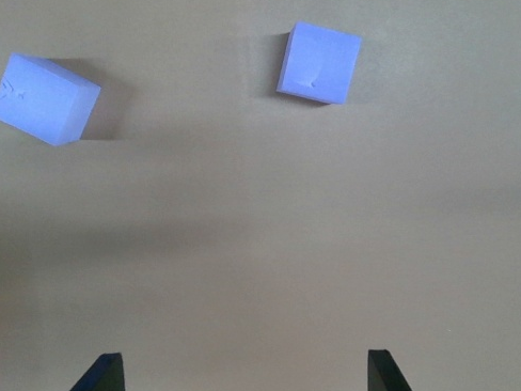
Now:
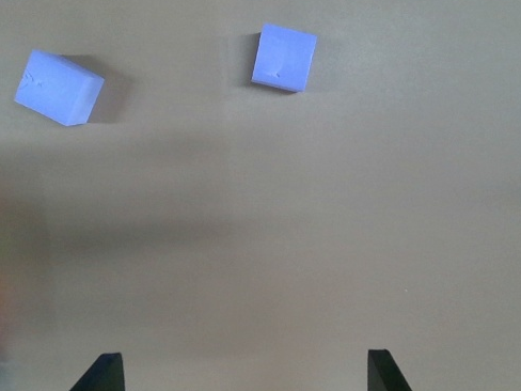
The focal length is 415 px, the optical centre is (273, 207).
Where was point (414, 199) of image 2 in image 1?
[462, 227]
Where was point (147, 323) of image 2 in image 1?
[151, 369]
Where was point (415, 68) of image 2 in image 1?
[469, 77]
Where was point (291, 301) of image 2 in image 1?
[318, 344]
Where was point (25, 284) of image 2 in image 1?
[7, 327]
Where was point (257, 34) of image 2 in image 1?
[286, 35]
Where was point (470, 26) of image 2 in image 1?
out of view
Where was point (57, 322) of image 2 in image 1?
[45, 369]
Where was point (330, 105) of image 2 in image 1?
[368, 119]
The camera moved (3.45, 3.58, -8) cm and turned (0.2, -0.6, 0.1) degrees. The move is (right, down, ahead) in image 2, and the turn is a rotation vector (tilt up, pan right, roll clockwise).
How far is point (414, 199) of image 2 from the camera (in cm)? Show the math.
Same point in image 1: (462, 227)
Lens distortion: small
Without the rotation = (462, 227) rotated by (-0.2, 0.6, -0.1) degrees = (467, 228)
Parallax in x = 467 - 414 = 53 px
Pixels from centre = 467 - 273 = 194 px
Depth = (focal length * move right - pixels from centre * move ahead) / parallax = (415 * 3.45 - 194 * (-8)) / 53 = (1431.75 - (-1552)) / 53 = 2983.75 / 53 = 56.3 cm
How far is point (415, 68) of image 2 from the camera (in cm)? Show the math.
Same point in image 1: (469, 77)
Lens distortion: small
Without the rotation = (469, 77) rotated by (-0.2, 0.6, -0.1) degrees = (474, 78)
Parallax in x = 474 - 415 = 59 px
Pixels from centre = 474 - 273 = 201 px
Depth = (focal length * move right - pixels from centre * move ahead) / parallax = (415 * 3.45 - 201 * (-8)) / 59 = (1431.75 - (-1608)) / 59 = 3039.75 / 59 = 51.5 cm
